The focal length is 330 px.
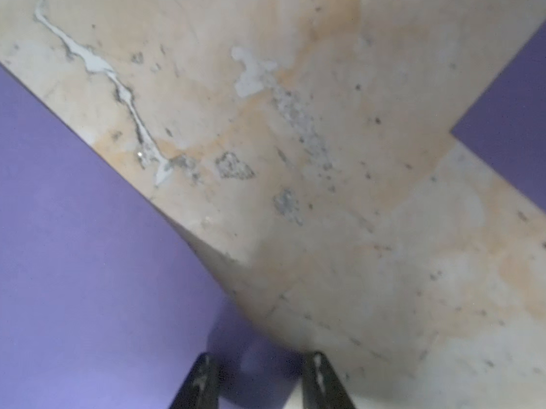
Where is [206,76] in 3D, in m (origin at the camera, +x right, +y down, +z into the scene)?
(-0.017, -0.030, 0.080)

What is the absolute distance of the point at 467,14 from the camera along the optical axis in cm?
7.2

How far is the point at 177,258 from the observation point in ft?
0.305

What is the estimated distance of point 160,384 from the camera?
0.341 feet

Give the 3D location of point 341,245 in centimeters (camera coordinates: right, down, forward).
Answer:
(1.8, 1.0, 8.8)

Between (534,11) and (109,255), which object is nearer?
(534,11)

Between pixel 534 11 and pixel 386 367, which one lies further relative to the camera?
pixel 386 367

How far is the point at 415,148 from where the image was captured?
8.0cm

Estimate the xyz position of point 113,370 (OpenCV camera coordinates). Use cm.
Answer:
(-5.2, 4.9, 10.5)

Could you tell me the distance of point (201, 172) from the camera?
0.086 meters

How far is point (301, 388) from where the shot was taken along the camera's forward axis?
99 mm

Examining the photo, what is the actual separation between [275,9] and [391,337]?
0.276 feet

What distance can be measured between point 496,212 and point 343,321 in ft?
0.147

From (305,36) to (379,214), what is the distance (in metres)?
0.044

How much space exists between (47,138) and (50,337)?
0.061m

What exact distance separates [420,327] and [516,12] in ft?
0.238

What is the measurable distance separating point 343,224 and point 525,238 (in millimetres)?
42

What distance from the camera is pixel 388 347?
3.68 inches

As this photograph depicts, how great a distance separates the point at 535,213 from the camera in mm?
81

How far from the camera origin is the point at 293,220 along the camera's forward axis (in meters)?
0.087
